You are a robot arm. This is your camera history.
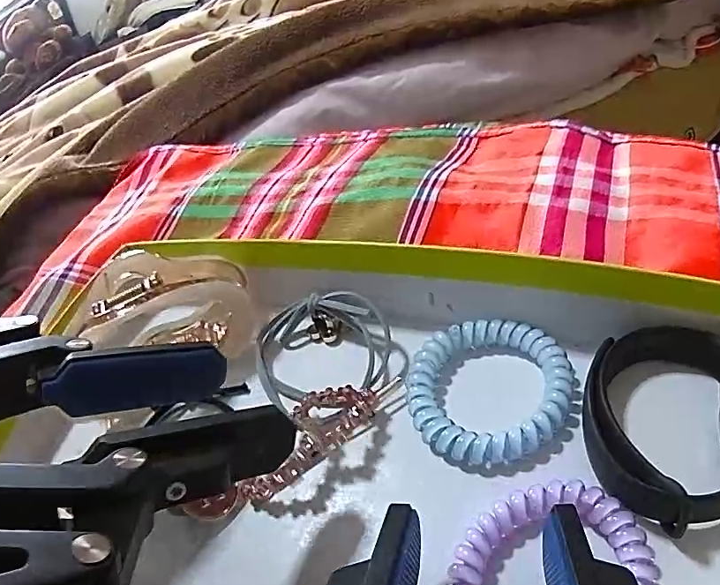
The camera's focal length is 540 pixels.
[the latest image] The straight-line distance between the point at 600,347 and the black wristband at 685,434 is 1.5 inches.
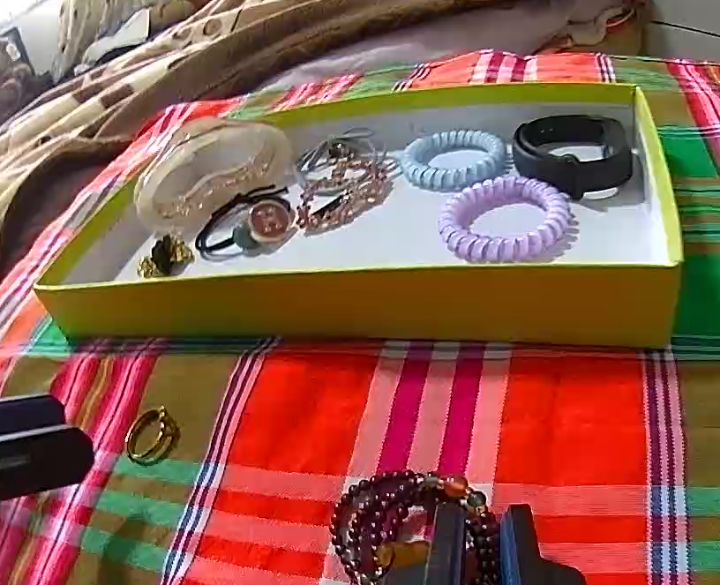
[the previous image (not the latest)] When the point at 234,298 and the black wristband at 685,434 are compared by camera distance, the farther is the point at 234,298.
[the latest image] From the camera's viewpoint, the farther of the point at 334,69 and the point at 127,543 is the point at 334,69.
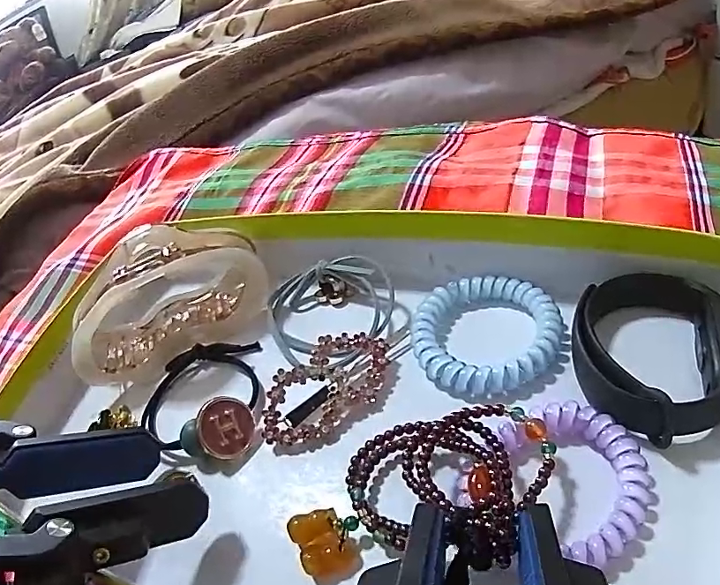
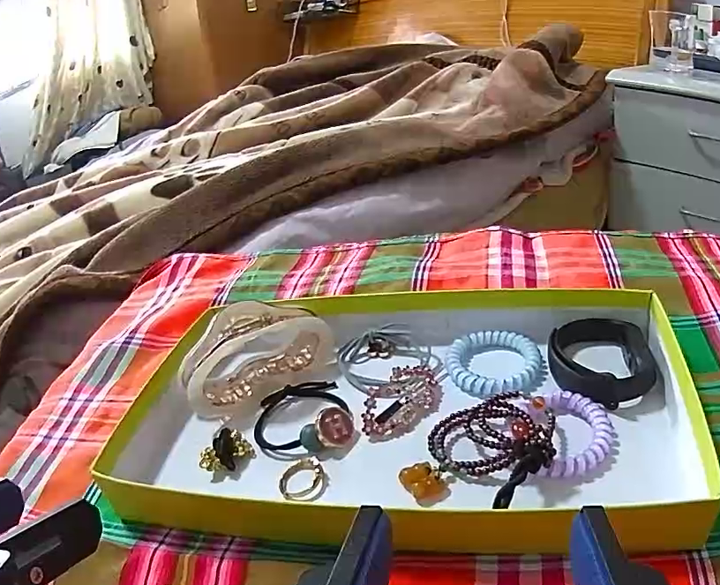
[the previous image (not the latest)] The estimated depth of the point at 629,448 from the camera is 5.1 inches.
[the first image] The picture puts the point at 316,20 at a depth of 20.8 inches.
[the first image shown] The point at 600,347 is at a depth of 5.9 inches.
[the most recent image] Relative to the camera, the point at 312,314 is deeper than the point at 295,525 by 4.6 inches.
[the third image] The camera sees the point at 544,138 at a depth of 10.7 inches.
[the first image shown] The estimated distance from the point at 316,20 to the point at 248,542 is 20.7 inches.
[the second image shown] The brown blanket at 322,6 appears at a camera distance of 25.7 inches.
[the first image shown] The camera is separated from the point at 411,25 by 20.2 inches.
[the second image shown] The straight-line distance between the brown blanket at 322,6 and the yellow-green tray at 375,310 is 24.4 inches.
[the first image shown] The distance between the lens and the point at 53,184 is 17.9 inches.
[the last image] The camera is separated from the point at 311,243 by 25.5 inches.
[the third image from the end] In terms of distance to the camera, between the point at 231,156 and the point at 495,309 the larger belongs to the point at 231,156.
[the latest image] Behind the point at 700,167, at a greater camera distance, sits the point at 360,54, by 26.4 inches.
